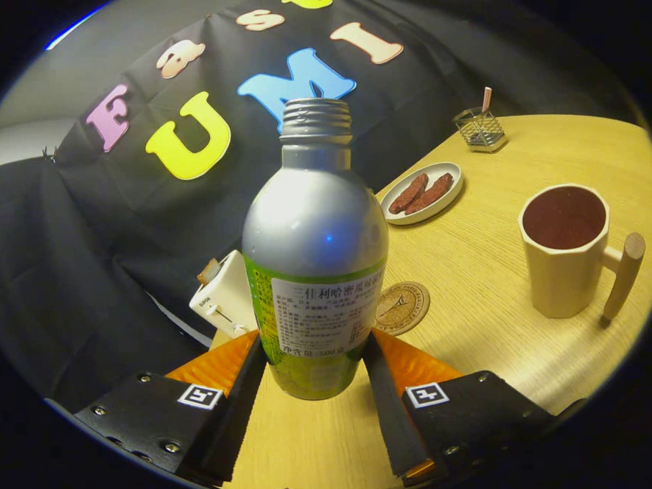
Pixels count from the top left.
To grasp the bottle, the gripper must open about 5.6 cm.
Taking depth into account, the round coaster near (406, 299) and the bottle near (314, 241) are 25.6 cm apart.
The z-distance from the camera to the white oval plate is 49.5 cm.
Between the round coaster and the bottle, the one more in the foreground is the bottle.
